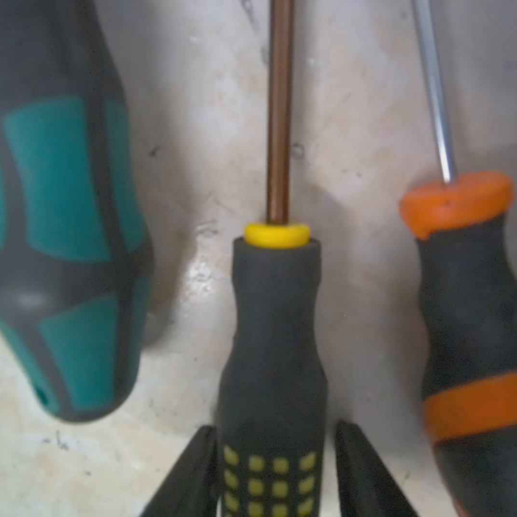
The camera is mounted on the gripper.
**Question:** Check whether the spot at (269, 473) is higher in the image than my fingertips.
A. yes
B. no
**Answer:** B. no

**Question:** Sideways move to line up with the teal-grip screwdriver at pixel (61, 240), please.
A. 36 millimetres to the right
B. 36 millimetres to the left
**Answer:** B. 36 millimetres to the left

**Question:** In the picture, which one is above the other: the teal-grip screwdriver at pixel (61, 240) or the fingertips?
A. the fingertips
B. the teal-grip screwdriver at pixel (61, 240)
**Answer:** B. the teal-grip screwdriver at pixel (61, 240)

